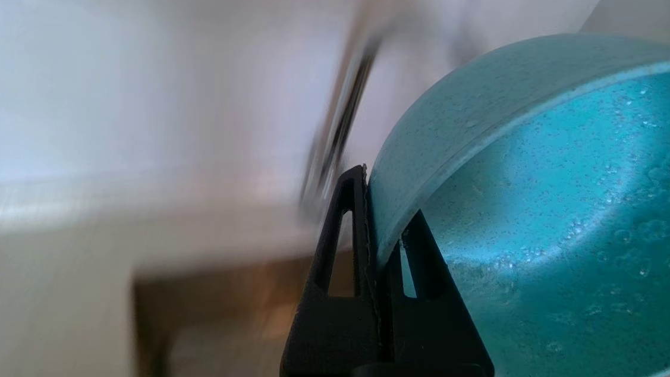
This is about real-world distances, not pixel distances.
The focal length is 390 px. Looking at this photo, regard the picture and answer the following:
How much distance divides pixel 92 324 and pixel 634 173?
0.492 metres

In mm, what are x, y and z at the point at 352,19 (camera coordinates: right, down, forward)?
(19, -191, 442)

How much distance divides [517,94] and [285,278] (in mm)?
521

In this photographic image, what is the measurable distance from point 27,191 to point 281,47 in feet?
1.075

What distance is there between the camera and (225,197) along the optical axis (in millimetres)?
546

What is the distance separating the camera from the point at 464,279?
0.158m

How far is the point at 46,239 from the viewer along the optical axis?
0.471 metres

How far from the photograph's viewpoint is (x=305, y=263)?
0.559m

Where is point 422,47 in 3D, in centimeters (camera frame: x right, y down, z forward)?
(11.4, -18.2, 50.7)

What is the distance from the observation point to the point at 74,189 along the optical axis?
1.472 feet

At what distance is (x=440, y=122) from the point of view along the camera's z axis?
0.092 m

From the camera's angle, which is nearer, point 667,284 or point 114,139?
point 667,284

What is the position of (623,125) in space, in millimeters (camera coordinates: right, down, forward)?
(97, -21, 131)

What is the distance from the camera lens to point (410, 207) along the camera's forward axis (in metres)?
0.087

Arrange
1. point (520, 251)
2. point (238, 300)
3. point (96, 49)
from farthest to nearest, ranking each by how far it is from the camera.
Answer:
point (238, 300)
point (96, 49)
point (520, 251)

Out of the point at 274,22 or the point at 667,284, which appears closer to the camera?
the point at 667,284

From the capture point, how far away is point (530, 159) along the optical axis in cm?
14.5

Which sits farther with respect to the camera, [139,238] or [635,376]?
[139,238]

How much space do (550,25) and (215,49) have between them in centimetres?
47.3

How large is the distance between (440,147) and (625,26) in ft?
2.060

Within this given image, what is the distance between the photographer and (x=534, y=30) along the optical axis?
0.559 m

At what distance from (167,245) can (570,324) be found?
48.1 centimetres

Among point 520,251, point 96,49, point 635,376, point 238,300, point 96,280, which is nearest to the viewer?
point 635,376
